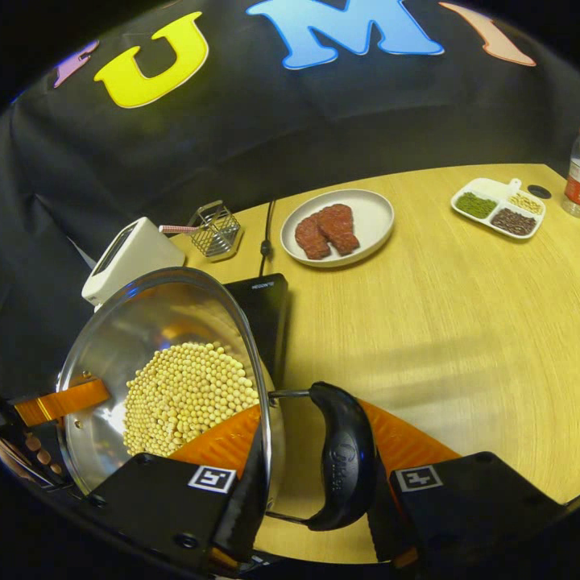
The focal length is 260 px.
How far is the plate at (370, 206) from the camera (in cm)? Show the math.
Real size ≈ 20.9 cm
Edge pixels: (280, 240), (393, 215)
Size in the image = sqrt((393 - 280)^2 + (240 - 215)^2) = 116 px
Depth = focal length * real size / size in the image = 260 * 20.9 / 116 = 46.8 cm
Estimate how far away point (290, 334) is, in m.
0.358
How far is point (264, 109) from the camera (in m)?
0.415
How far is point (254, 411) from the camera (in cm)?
12.0
